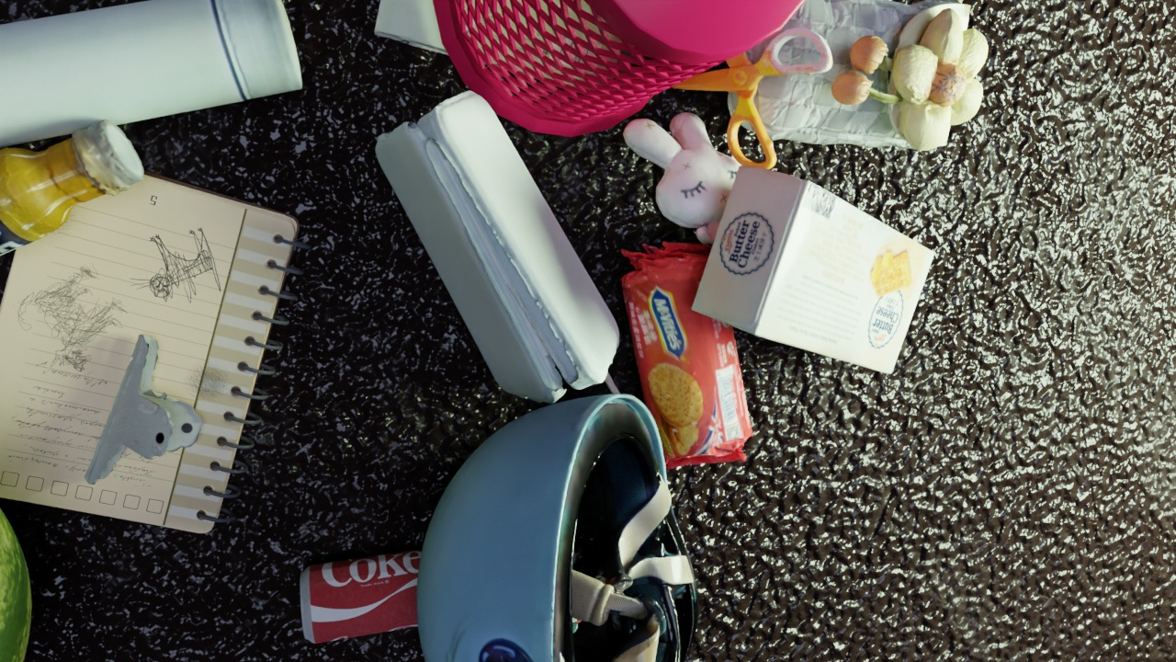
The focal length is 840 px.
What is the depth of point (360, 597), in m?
0.577
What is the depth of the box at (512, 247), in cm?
56.9
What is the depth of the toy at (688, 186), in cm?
60.0
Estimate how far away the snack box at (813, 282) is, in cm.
61.2
